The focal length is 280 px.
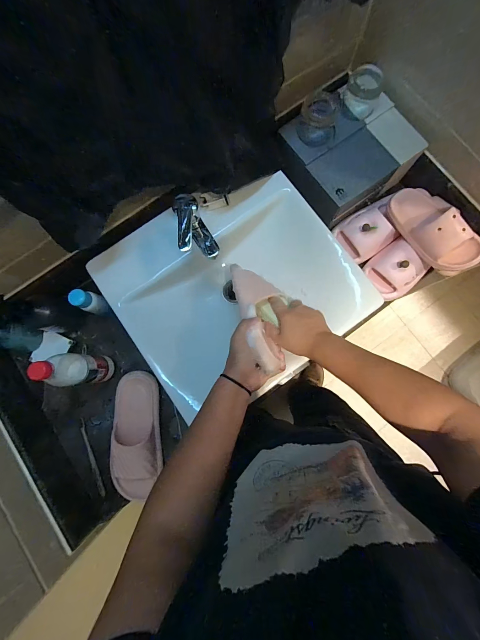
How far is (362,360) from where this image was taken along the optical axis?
40.4cm

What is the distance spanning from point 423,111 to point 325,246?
34.3cm

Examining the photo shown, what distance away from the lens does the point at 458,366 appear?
118.4 cm

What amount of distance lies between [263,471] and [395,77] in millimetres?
785

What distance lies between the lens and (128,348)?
0.69 metres

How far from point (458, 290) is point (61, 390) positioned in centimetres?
156.9

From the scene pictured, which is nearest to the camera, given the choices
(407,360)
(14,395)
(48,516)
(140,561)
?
(140,561)

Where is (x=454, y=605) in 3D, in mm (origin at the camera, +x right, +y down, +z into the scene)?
(125, 165, 164)

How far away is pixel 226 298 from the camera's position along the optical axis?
68.1 centimetres

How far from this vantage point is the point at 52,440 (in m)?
0.63

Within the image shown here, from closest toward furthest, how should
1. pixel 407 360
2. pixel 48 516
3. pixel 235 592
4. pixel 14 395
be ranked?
pixel 235 592 < pixel 48 516 < pixel 14 395 < pixel 407 360

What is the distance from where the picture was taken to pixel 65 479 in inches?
23.97

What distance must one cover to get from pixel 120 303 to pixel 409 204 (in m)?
0.65

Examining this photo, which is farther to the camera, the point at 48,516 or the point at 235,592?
the point at 48,516

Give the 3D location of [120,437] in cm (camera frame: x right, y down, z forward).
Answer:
(-25.1, 24.6, 60.9)

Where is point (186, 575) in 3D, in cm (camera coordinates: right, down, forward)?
(-4.6, 21.9, 24.9)

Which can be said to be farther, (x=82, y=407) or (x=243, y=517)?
(x=82, y=407)

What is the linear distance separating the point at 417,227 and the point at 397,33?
0.36m

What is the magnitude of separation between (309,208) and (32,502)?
0.79m

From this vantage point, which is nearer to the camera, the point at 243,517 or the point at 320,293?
the point at 243,517

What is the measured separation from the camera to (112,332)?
67.7 centimetres

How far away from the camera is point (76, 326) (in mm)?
693

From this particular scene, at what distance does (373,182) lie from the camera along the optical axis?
586mm
